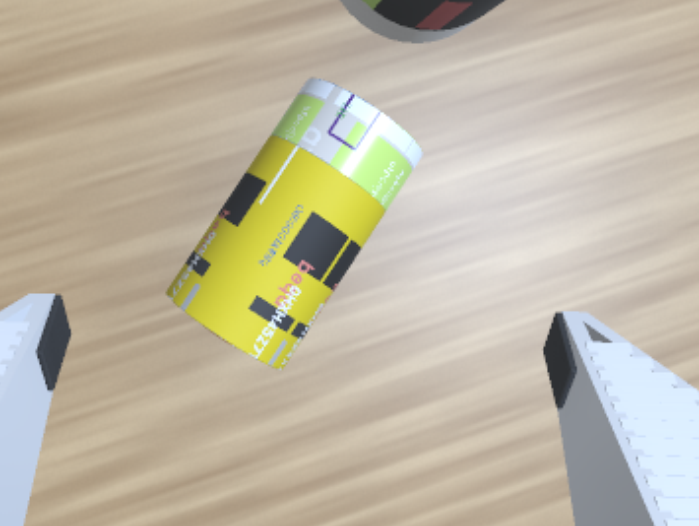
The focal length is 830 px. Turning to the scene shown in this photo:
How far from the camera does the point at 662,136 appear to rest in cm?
22.9

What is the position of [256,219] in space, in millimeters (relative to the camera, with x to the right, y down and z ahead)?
(-20, -10, 180)

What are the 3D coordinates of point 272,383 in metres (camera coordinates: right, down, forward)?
(-0.020, 0.031, 0.214)

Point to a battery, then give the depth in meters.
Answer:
(296, 221), 0.179 meters

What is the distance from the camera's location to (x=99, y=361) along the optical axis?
20.6 centimetres

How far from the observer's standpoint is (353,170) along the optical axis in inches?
7.13

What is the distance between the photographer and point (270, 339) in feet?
0.60

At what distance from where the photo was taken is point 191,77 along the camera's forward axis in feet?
0.67

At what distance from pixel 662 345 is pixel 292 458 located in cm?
10.6

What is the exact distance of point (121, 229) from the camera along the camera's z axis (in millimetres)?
205

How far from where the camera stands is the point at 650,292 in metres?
0.23

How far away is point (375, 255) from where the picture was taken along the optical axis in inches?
8.53
